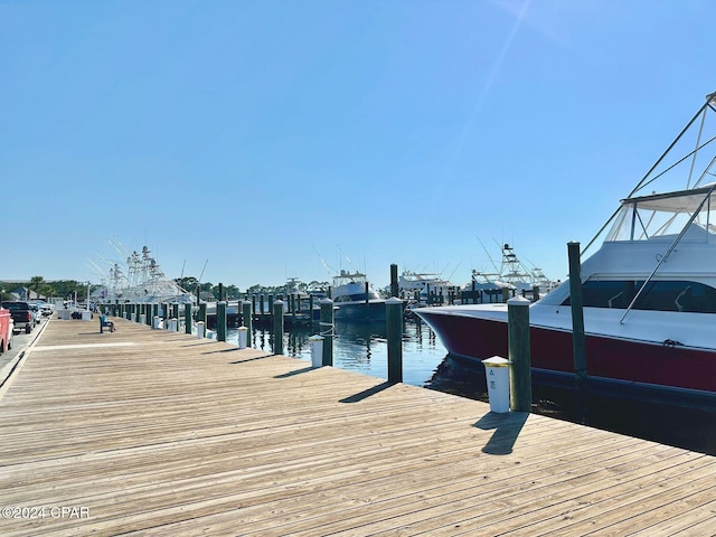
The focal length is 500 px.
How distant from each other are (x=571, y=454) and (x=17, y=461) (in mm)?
4969

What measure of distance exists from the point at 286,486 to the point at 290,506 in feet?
1.26

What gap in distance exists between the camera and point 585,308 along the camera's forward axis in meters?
13.6

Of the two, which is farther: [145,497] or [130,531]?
[145,497]

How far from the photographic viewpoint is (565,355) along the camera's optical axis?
1341 centimetres

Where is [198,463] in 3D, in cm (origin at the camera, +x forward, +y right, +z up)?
(439, -139, -170)

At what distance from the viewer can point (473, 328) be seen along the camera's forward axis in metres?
16.6

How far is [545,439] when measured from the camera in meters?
5.04

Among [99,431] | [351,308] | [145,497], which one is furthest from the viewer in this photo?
[351,308]

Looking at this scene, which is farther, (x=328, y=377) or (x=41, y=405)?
(x=328, y=377)

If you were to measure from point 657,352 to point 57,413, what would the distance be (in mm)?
11903

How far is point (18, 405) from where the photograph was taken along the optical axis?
7043 mm

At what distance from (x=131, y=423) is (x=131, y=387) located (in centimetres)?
276

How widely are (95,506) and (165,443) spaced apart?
1573 millimetres

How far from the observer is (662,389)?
11.7m

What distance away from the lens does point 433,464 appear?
424 cm

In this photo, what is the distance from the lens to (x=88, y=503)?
3543 millimetres

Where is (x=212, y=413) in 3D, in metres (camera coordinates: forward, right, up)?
(6.41, -1.86, -1.84)

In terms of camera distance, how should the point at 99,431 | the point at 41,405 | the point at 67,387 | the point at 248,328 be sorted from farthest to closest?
the point at 248,328 > the point at 67,387 > the point at 41,405 > the point at 99,431

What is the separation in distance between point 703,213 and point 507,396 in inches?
406

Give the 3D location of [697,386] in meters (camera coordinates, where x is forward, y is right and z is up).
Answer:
(11.15, 7.51, -2.61)

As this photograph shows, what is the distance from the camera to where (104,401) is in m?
7.31

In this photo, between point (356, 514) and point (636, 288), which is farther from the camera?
point (636, 288)
